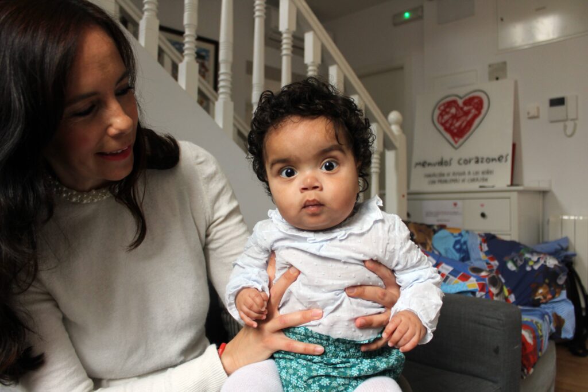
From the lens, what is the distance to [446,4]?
3.84 m

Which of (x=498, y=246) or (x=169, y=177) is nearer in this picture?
(x=169, y=177)

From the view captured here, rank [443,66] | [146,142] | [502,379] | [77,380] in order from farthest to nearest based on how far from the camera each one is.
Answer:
[443,66] > [502,379] > [146,142] > [77,380]

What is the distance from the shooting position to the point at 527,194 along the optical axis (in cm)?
307

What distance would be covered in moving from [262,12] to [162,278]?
1.53m

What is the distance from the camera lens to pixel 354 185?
781 mm

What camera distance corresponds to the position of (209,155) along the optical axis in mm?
1062

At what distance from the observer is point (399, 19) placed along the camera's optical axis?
4.21 m

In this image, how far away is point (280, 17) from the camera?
2.00 meters

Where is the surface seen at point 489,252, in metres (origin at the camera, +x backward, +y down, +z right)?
(-2.49, 0.35, 1.20)

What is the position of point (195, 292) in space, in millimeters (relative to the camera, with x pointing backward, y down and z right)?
(-940, 224, -228)

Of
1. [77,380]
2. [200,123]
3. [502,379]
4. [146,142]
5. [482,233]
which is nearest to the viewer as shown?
[77,380]

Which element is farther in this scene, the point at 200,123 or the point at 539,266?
the point at 539,266

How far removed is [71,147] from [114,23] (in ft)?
0.87

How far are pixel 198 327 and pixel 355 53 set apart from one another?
4.30 m

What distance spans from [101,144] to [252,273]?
38 cm

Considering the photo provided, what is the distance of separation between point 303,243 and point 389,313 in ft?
0.69

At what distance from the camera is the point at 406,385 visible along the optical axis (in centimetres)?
88

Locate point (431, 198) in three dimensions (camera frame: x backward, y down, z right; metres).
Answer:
(-3.42, 0.02, 1.16)

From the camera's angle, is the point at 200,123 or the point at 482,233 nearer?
the point at 200,123

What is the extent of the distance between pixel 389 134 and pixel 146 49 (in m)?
1.47

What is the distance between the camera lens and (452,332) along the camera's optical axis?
4.42ft

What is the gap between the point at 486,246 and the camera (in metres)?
2.52
